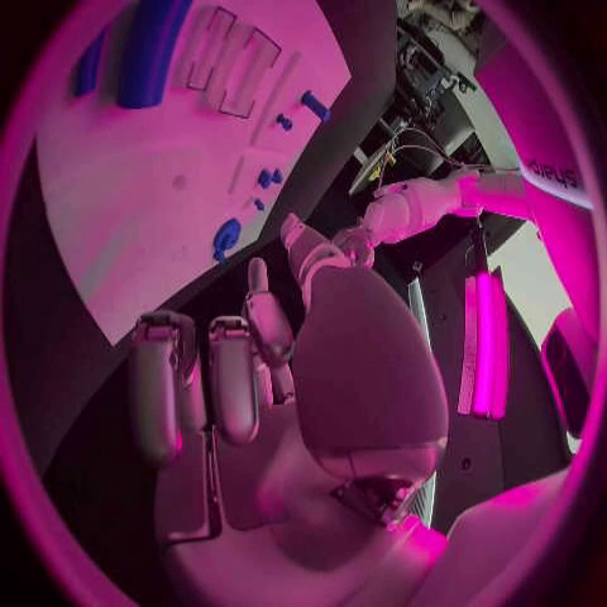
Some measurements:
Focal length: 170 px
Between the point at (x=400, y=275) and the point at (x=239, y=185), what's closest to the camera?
The point at (x=239, y=185)

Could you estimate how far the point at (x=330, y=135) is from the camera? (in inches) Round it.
Roughly 13 inches

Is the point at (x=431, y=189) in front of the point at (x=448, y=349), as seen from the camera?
Yes

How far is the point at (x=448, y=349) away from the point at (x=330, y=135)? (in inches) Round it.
Roughly 84 inches

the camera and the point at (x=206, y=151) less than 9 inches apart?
Yes

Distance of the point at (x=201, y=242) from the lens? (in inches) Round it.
Roughly 10 inches

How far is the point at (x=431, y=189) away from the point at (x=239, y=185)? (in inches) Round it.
Roughly 17 inches

